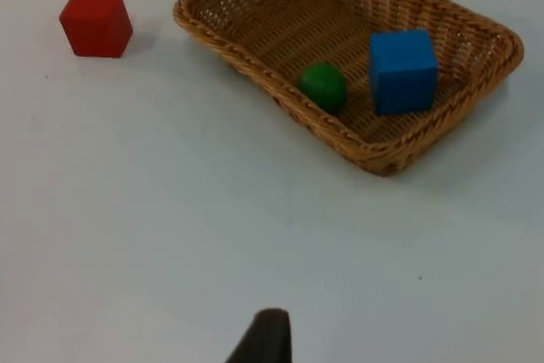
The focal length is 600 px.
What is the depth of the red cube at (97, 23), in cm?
59.1
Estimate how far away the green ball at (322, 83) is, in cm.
51.9
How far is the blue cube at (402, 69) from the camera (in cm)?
51.6
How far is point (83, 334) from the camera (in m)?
0.436
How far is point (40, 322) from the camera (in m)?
0.442
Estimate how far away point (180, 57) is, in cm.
62.6
